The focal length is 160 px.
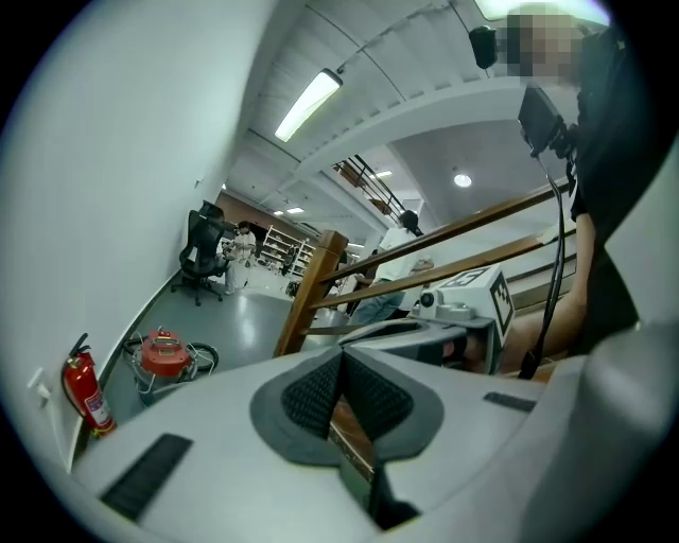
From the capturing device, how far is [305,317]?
120.5cm

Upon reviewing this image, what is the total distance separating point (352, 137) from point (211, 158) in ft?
5.282

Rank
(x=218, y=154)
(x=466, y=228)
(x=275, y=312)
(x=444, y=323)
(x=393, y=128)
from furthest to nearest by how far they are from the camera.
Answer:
(x=275, y=312) > (x=218, y=154) > (x=393, y=128) > (x=466, y=228) > (x=444, y=323)

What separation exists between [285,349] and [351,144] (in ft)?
7.288

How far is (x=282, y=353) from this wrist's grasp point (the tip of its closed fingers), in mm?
1340

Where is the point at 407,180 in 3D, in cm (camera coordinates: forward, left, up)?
(447.6, -214.3, 282.0)

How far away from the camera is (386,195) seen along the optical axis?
4.372 m

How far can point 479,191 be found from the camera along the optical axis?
3.570 m

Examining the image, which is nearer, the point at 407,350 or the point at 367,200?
the point at 407,350

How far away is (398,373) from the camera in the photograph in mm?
67

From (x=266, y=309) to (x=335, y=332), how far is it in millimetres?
1853

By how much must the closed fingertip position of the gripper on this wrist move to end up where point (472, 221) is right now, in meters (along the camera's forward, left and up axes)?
(0.443, -0.555, 0.260)

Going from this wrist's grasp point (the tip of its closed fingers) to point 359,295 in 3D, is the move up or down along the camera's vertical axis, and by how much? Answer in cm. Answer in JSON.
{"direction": "down", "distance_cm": 9.1}

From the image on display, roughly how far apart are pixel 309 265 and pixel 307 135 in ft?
6.644

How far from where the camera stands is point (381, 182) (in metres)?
3.945

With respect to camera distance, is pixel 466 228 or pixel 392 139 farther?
pixel 392 139

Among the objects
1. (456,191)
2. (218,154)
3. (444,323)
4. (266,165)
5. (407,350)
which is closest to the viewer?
(407,350)

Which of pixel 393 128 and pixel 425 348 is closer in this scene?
pixel 425 348

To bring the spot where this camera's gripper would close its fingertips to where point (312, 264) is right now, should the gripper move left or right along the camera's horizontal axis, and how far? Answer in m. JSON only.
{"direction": "left", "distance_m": 0.225}

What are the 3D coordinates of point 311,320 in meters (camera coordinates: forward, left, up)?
(1.248, 0.232, -0.414)

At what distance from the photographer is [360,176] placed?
355.6cm

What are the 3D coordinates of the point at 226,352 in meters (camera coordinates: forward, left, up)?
(1.120, 0.979, -0.717)

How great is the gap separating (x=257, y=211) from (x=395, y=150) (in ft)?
16.421

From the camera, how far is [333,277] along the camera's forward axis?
3.606 feet

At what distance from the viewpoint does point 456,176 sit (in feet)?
11.685

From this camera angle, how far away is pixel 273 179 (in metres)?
3.749

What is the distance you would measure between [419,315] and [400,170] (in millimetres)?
5272
